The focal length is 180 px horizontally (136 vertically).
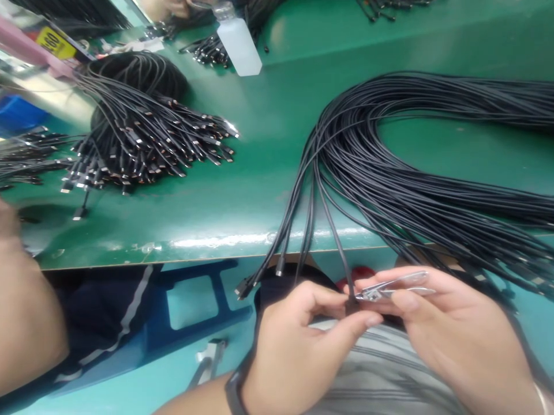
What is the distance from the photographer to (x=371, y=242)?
0.666 feet

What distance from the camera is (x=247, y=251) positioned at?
0.25 meters

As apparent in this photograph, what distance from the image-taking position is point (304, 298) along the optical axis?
5.53 inches

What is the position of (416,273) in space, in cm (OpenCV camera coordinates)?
(10.7, 6.8, 12.4)

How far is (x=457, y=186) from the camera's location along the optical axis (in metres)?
0.18

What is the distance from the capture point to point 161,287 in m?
0.60

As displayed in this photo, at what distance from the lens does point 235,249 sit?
0.25 m

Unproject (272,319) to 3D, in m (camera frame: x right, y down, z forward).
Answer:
(-0.002, 0.112, 0.141)

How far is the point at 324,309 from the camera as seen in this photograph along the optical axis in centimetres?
16.3

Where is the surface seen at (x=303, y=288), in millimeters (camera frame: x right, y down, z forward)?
(23, 88, 147)

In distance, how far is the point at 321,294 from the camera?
142 mm

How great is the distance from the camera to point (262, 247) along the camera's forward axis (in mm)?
242
